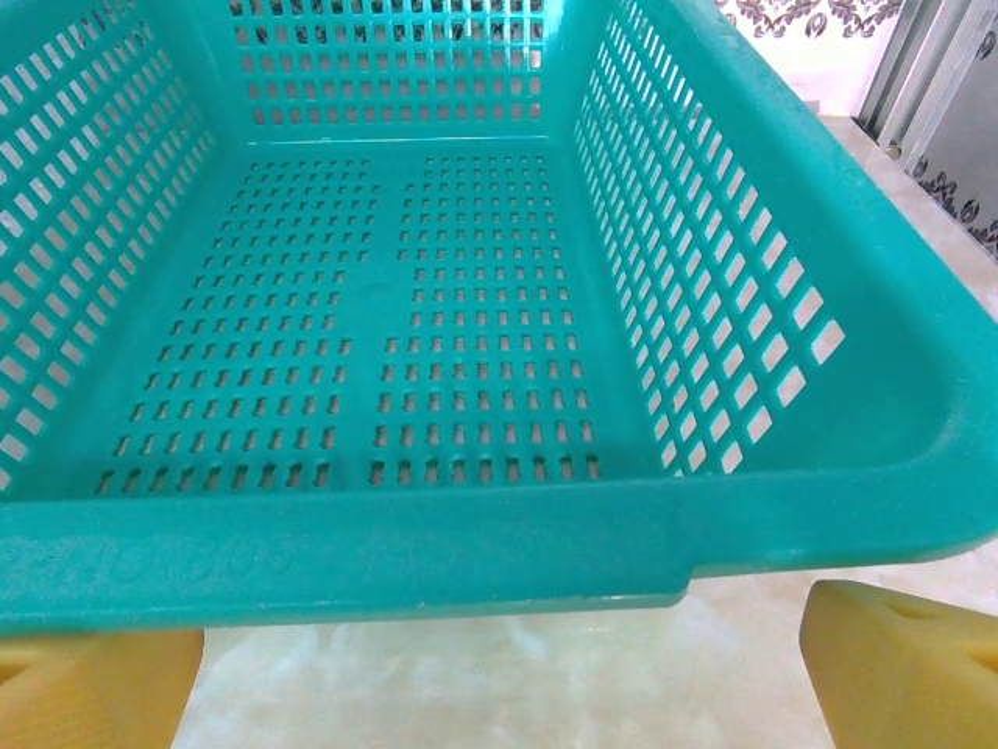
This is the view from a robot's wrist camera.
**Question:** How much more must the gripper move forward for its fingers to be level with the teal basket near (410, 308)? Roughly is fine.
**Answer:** I'd say 0.18 m.

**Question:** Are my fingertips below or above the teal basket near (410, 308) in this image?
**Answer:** The fingertips appear below the teal basket near (410, 308) in the image.

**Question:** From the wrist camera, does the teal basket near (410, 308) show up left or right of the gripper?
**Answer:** Left, judging by the image.

